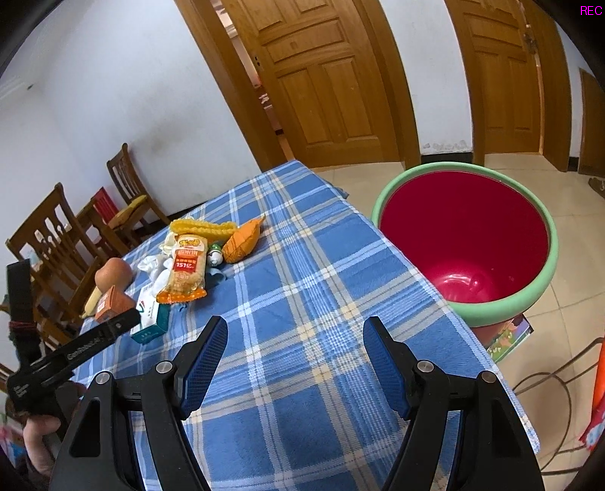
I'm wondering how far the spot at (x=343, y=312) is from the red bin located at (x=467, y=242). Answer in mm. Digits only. 331
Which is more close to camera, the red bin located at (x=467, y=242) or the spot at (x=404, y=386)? spot at (x=404, y=386)
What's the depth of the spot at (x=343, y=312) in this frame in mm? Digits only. 176
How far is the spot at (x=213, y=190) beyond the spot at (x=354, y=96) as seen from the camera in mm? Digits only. 460
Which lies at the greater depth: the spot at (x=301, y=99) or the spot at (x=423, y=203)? spot at (x=301, y=99)
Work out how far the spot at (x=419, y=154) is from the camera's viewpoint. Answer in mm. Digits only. 1104
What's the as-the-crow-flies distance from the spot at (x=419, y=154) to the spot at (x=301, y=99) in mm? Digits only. 840
